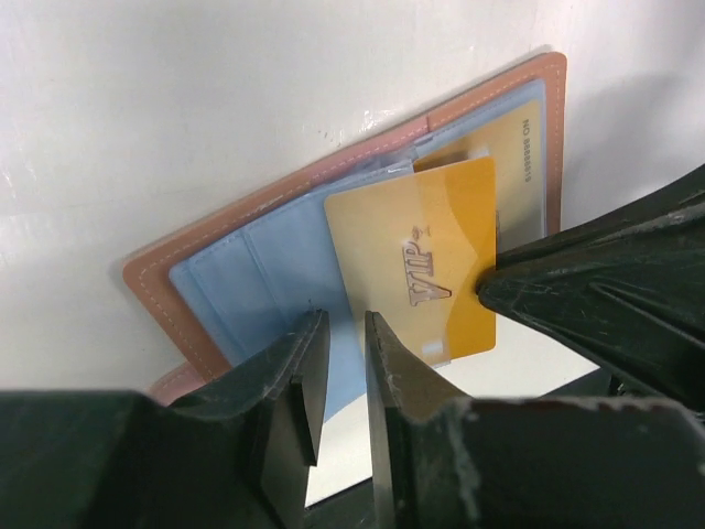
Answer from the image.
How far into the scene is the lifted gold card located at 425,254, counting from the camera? About 5.8 in
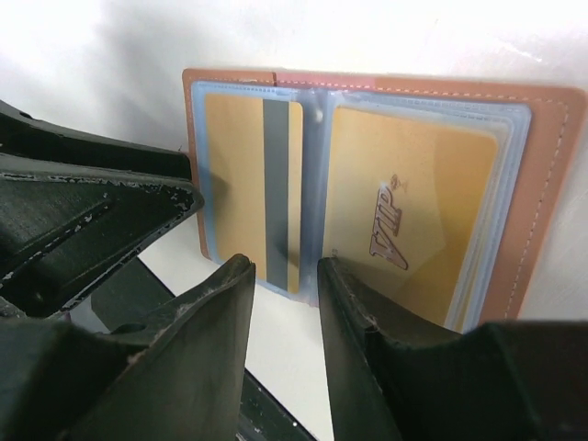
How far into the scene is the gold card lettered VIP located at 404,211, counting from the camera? About 5.0 in
